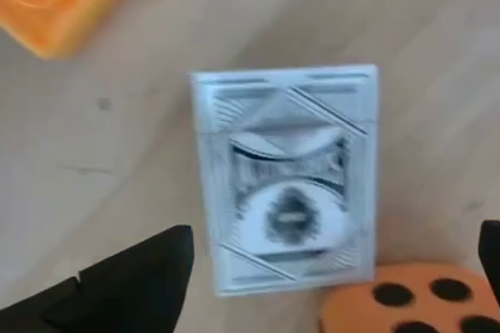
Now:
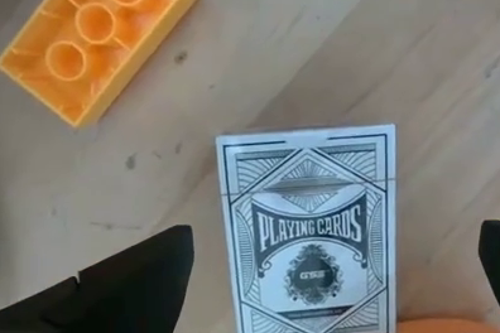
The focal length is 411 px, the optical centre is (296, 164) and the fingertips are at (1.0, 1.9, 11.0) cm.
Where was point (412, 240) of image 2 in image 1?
[391, 184]
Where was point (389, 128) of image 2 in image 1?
[370, 68]
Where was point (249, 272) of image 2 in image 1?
[228, 213]
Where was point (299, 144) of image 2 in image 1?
[279, 83]
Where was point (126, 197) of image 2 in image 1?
[100, 140]
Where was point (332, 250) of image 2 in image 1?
[312, 193]
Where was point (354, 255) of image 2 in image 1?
[334, 198]
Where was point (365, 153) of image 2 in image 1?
[346, 93]
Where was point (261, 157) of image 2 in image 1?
[241, 95]
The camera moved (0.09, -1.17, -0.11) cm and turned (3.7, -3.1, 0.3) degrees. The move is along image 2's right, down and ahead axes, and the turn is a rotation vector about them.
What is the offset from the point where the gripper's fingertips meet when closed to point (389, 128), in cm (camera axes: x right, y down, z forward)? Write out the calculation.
Same point in image 1: (370, 68)
Lens distortion: small
Corrected for the turn = (370, 68) rotated by (-3.7, 3.1, -0.3) degrees = (392, 94)
Parallax in y = 94 − 128 = -34 px
Pixels from centre = 94 − 164 = -70 px
Depth = (focal length × move down − pixels from centre × move ahead) / parallax = (411 × (-1.17) − (-70) × (-0.11)) / (-34) = (-480.87 − 7.7) / (-34) = -488.57 / (-34) = 14.4 cm
Right of the camera = (x − centre x) × depth / focal length = (389 − 296) × 14.4 / 411 = 3.3 cm
Down from the camera = (y − centre y) × depth / focal length = (128 − 164) × 14.4 / 411 = -1.3 cm
Offset = (right, down, depth) − fingertips = (3.3, -1.3, 14.4) − (1.0, 1.9, 11.0) = (2.3, -3.2, 3.4) cm
Between the fingers? no
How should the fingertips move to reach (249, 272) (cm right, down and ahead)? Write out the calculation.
Same point in image 1: (228, 213)
Lens distortion: small
Corrected for the turn = (228, 213) rotated by (-3.7, 3.1, -0.3) degrees = (250, 240)
Parallax in y = 240 − 272 = -32 px
Pixels from centre = 240 − 164 = 76 px
Depth = (focal length × move down − pixels from centre × move ahead) / parallax = (411 × (-1.17) − 76 × (-0.11)) / (-32) = (-480.87 − (-8.36)) / (-32) = -472.51 / (-32) = 14.8 cm
Right of the camera = (x − centre x) × depth / focal length = (249 − 296) × 14.8 / 411 = -1.7 cm
Down from the camera = (y − centre y) × depth / focal length = (272 − 164) × 14.8 / 411 = 3.9 cm
Offset = (right, down, depth) − fingertips = (-1.7, 3.9, 14.8) − (1.0, 1.9, 11.0) = (-2.7, 2.0, 3.8) cm
Between the fingers? no
